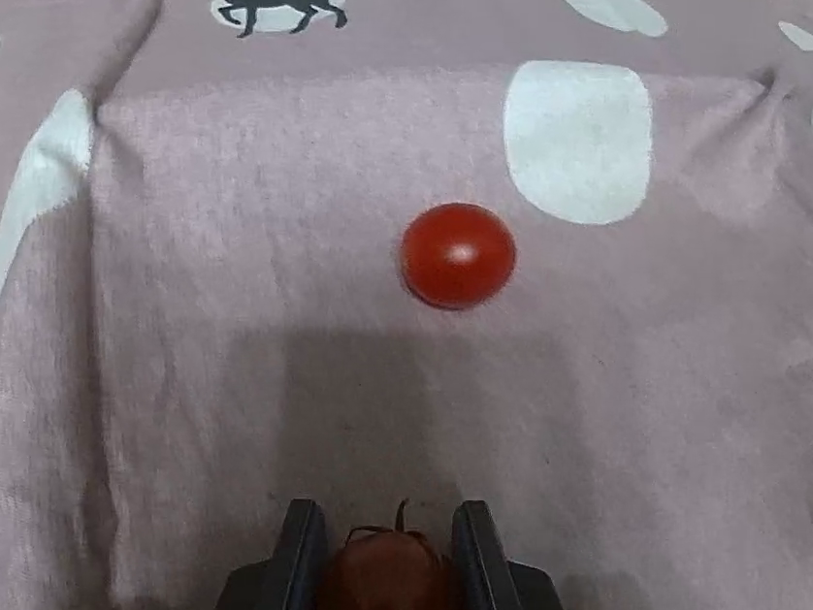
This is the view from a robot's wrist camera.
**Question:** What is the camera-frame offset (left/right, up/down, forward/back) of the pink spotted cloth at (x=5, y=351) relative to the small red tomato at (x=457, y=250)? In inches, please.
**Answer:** left: 3.9 in, down: 1.0 in, back: 1.6 in

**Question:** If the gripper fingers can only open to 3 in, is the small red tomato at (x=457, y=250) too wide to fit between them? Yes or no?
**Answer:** no

